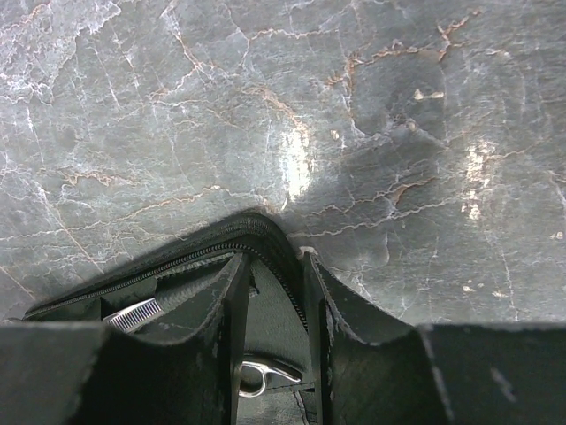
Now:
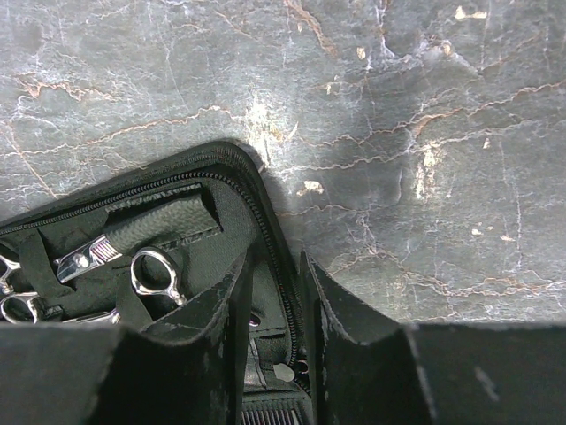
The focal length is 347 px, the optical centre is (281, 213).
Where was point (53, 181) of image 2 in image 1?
[93, 252]
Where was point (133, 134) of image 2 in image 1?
[151, 211]
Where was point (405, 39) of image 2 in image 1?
[372, 120]
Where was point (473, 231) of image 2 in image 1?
[464, 288]
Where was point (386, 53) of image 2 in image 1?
[357, 133]
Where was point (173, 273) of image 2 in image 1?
hidden
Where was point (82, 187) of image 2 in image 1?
[116, 255]
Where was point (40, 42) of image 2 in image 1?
[74, 142]
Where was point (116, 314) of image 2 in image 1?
hidden
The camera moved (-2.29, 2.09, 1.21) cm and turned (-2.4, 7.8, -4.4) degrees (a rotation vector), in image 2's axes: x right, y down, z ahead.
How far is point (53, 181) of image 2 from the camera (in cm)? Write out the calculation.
Match in image 1: (93, 252)
Lens distortion: small
Without the rotation = (93, 252) rotated by (2.4, -7.8, 4.4) degrees = (25, 222)
Disparity in y = 222 - 181 = 41 px
Pixels from centre = 222 - 213 = 9 px
Depth = (focal length * move down - pixels from centre * move ahead) / disparity = (347 * 2.09 - 9 * 1.21) / 41 = (725.23 - 10.89) / 41 = 714.34 / 41 = 17.4 cm
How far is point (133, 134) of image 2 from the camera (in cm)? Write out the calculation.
Match in image 1: (151, 211)
Lens distortion: small
Without the rotation = (151, 211) rotated by (2.4, -7.8, 4.4) degrees = (95, 183)
Disparity in y = 183 - 134 = 49 px
Pixels from centre = 183 - 213 = -30 px
Depth = (focal length * move down - pixels from centre * move ahead) / disparity = (347 * 2.09 - (-30) * 1.21) / 49 = (725.23 - (-36.3)) / 49 = 761.53 / 49 = 15.5 cm
